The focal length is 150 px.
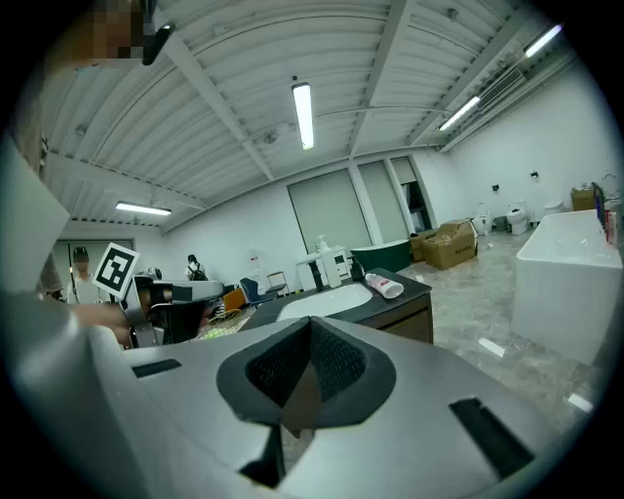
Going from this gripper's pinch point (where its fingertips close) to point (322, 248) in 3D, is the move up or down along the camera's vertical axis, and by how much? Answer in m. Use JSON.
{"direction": "up", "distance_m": 0.049}

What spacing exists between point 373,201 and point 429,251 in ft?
5.89

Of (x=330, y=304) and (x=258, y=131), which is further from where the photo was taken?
(x=258, y=131)

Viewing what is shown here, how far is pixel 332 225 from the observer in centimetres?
347.3

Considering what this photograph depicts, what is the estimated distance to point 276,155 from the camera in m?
2.65

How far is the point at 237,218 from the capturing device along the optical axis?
135.78 inches

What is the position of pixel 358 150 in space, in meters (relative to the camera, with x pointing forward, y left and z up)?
(3.098, -1.131, 2.334)

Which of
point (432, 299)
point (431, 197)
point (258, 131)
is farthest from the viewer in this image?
point (431, 197)

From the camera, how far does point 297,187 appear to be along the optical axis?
3485mm

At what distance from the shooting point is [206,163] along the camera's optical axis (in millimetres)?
2067

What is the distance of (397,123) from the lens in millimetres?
2322

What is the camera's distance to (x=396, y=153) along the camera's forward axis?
323.7 centimetres

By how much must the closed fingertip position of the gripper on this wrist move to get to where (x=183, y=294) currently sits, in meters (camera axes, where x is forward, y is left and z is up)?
(0.053, 0.167, -0.012)

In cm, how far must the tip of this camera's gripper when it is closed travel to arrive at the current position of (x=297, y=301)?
74.7

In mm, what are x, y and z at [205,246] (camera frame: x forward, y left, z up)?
(3487, 2864, 32)

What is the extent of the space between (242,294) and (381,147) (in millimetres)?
4950

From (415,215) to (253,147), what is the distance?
414.0 centimetres

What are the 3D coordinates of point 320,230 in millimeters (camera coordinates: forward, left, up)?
(3480, -211, 400)

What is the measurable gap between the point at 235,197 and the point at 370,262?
355.9cm

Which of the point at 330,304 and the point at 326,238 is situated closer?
the point at 330,304

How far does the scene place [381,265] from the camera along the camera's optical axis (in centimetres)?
269.3

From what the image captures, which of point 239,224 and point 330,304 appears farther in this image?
point 239,224

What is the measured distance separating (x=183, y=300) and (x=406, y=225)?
4174 millimetres

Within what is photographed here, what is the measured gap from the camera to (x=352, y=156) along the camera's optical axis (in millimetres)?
3146

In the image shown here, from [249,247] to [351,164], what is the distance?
3.27 meters

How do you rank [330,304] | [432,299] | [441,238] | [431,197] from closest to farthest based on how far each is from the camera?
[330,304] < [432,299] < [441,238] < [431,197]

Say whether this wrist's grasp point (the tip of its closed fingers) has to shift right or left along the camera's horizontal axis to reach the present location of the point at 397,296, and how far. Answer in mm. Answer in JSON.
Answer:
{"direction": "right", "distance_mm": 327}
